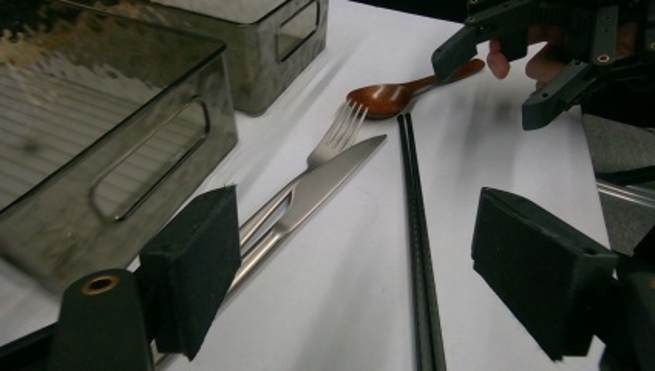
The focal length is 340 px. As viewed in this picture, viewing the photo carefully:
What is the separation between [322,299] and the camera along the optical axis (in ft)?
0.599

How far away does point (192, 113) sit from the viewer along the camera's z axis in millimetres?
198

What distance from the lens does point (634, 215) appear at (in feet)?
3.193

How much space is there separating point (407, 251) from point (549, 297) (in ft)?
0.448

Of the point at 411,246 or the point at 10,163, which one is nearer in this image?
the point at 411,246

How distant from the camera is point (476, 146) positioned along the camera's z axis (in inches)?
10.78

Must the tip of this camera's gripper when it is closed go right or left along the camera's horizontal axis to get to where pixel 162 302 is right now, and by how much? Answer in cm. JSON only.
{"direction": "left", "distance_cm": 4.3}

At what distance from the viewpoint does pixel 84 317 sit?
0.054 meters

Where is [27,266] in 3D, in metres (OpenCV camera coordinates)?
(-0.125, 0.034, 0.139)

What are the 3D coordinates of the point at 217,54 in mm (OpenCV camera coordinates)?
(-66, -78, 198)

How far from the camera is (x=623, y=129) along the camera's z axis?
4.017 ft

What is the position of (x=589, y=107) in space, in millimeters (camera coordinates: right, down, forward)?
(799, -240, 1015)

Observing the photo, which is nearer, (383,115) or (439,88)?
(383,115)

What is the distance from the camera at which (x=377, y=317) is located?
0.178 meters

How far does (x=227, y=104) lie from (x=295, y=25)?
12.0cm

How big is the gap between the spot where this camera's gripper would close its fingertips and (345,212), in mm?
109

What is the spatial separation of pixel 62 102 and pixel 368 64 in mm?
279

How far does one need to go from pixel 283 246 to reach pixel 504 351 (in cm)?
13.1

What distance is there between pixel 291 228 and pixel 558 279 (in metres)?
0.157

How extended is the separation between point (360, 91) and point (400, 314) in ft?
0.601

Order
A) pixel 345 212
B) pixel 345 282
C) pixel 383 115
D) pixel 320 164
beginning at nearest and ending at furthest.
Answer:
pixel 345 282 < pixel 345 212 < pixel 320 164 < pixel 383 115

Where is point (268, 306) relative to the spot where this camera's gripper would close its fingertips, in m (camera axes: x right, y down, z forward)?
(-0.041, 0.057, 0.064)

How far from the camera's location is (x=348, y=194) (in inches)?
9.15

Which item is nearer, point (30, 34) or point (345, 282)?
point (345, 282)

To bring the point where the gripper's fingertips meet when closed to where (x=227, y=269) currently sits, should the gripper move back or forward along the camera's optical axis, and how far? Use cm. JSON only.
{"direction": "back", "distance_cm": 2.5}

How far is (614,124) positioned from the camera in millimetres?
1238

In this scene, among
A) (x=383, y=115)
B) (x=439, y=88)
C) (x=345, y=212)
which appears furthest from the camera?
(x=439, y=88)
